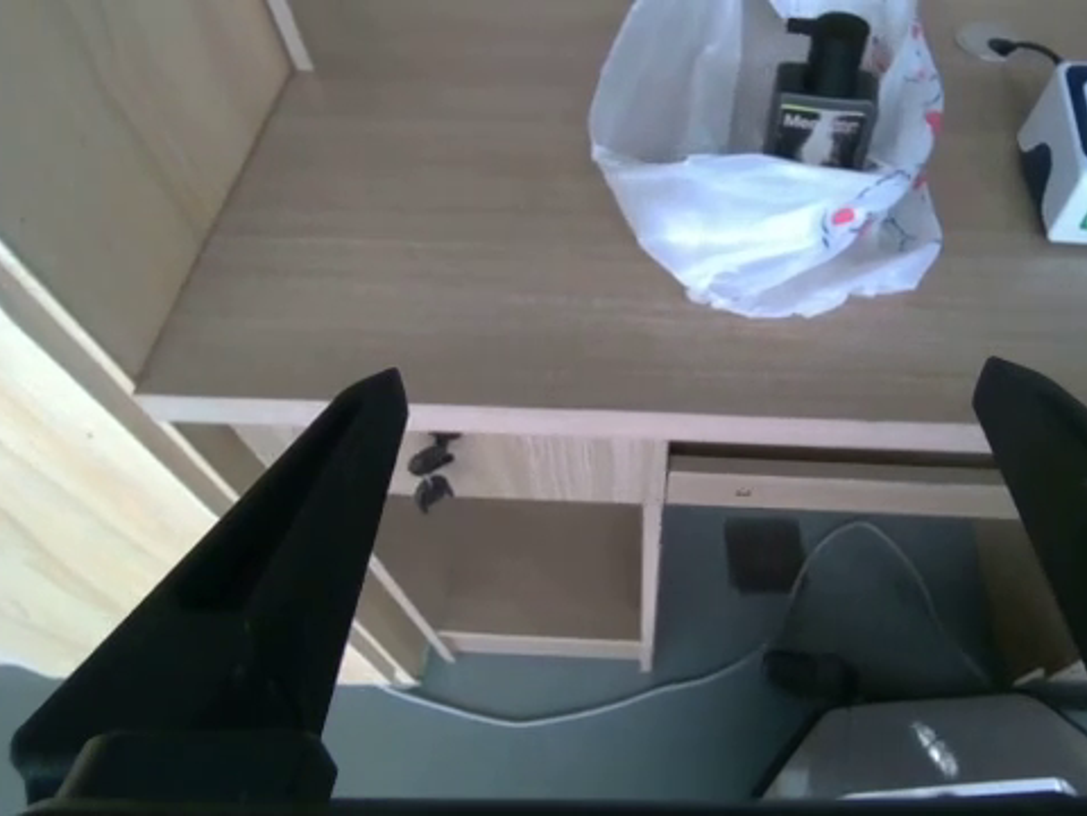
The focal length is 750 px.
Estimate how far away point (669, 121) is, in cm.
54.4
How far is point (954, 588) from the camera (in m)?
1.115
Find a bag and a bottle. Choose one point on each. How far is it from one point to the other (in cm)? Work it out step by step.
Bag: pixel (782, 236), depth ≈ 42.8 cm
Bottle: pixel (827, 91), depth ≈ 43.4 cm
Difference in the image plane ≈ 9.1 cm
Depth difference = 43.4 - 42.8 = 0.6 cm
Distance = √(difference in the image plane² + depth difference²) = √(9.1² + 0.6²) = 9.1 cm
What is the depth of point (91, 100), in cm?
39.9
